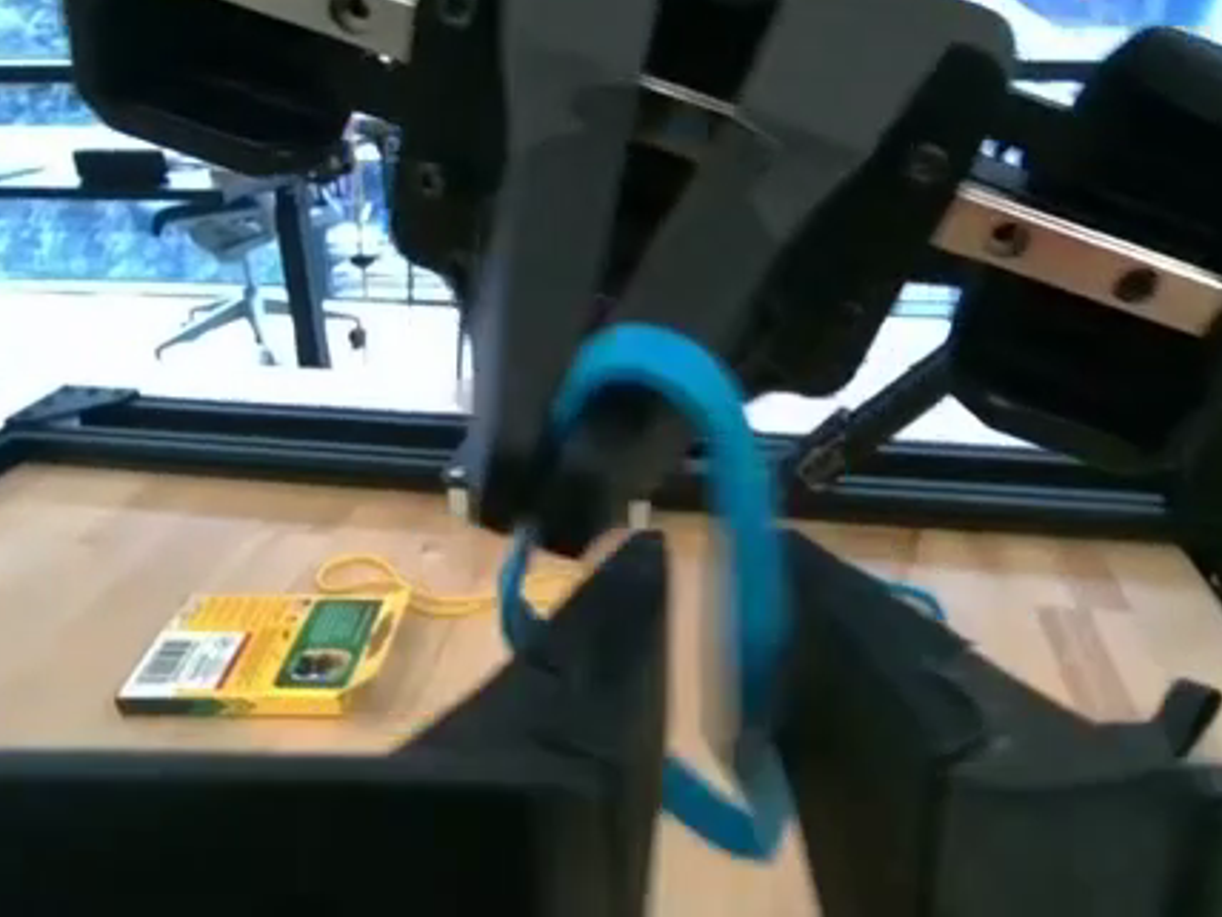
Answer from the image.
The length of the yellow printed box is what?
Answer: Maybe 11.1 centimetres.
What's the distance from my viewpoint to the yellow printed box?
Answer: I'd estimate 41.5 centimetres.
